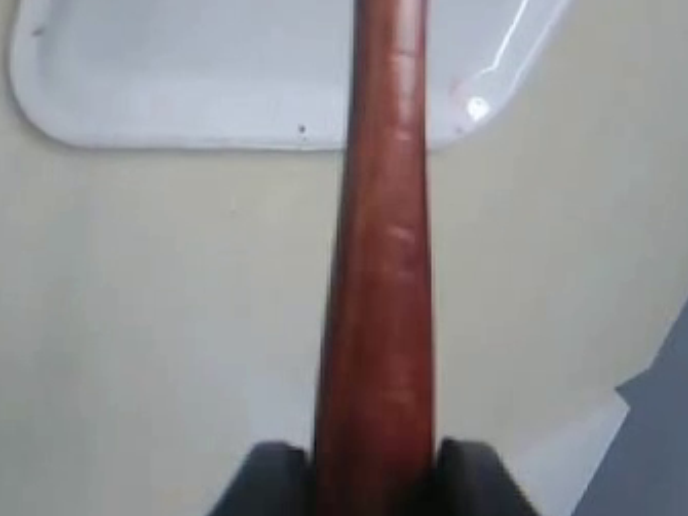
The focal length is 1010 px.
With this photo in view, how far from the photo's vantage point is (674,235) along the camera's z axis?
0.59 m

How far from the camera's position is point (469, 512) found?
0.318ft

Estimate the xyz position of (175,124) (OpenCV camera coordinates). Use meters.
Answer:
(-0.048, -0.038, 0.291)

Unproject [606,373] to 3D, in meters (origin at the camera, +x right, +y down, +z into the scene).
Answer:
(0.181, 0.079, 0.692)

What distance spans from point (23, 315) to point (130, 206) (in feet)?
0.16

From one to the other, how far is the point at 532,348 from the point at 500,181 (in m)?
0.18

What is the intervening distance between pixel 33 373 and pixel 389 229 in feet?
0.87

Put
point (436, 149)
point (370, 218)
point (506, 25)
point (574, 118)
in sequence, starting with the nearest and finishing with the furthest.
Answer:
point (370, 218), point (506, 25), point (436, 149), point (574, 118)

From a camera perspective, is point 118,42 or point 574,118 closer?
point 118,42

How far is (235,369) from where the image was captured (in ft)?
1.36

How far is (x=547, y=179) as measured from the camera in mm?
457

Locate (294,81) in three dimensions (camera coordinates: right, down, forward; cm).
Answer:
(-1.5, -5.5, 31.5)

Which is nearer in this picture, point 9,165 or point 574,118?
point 9,165

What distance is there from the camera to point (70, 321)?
1.104 ft

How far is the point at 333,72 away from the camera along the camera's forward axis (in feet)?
1.06

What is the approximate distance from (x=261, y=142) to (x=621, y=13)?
0.17 m

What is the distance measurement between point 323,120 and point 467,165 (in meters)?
0.10

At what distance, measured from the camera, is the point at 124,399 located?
385 mm

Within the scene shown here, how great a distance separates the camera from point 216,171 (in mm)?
327

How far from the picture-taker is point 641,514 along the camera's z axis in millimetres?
1381

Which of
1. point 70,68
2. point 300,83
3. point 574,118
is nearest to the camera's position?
point 70,68

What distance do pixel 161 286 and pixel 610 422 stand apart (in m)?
0.51
